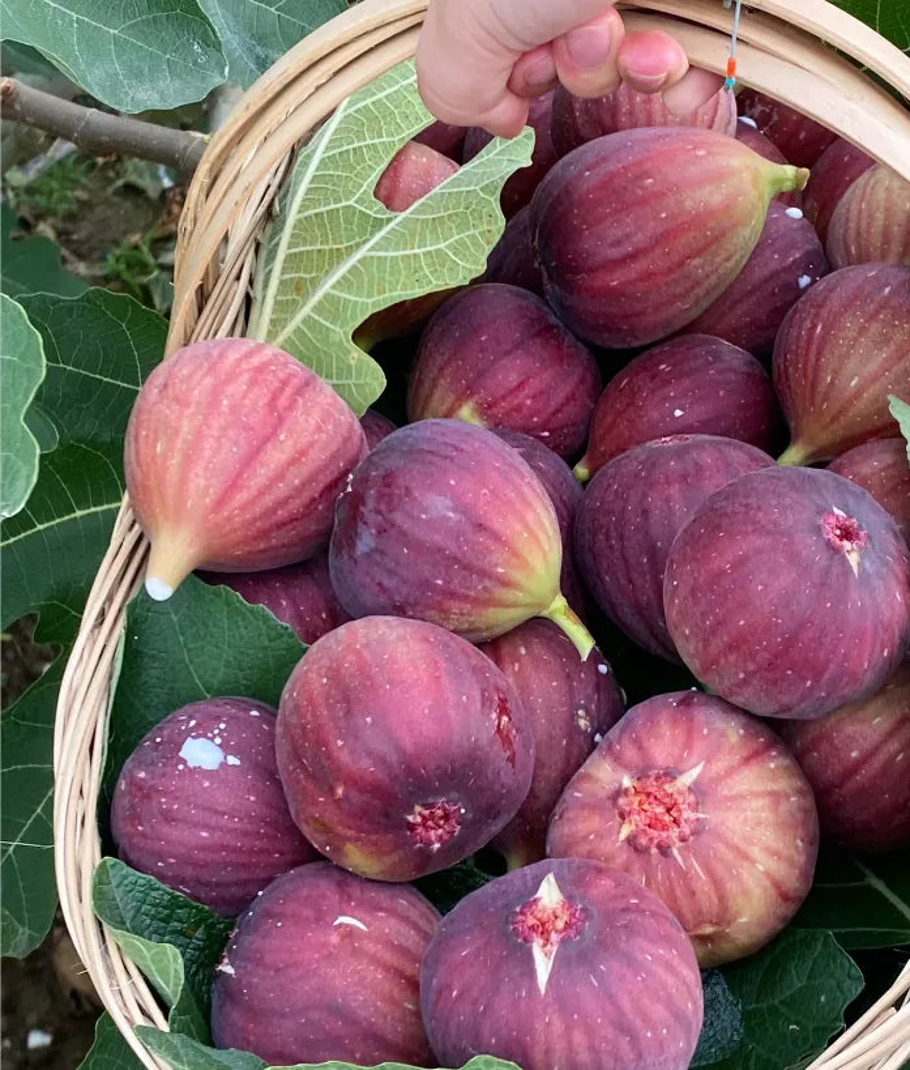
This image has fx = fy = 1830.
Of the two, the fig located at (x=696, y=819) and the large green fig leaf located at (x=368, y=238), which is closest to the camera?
The fig.
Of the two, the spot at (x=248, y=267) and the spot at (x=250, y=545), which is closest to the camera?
The spot at (x=250, y=545).
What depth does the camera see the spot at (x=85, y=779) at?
367 millimetres.
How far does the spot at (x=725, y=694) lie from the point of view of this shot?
354 millimetres.
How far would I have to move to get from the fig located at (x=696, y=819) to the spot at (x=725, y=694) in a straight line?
27 millimetres.
